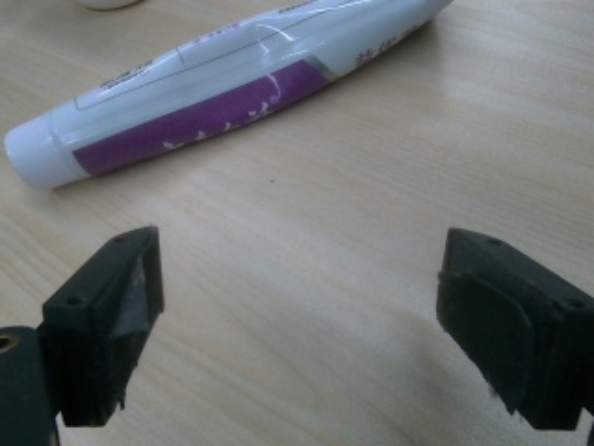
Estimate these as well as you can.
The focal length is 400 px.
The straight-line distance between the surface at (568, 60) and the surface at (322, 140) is 11 centimetres.
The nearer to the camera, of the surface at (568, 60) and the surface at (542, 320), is the surface at (542, 320).
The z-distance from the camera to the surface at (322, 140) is 17 centimetres.
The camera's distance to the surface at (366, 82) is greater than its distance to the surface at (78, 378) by 12 centimetres.
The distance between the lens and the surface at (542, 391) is 7 centimetres.
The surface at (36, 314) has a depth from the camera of 14 centimetres.
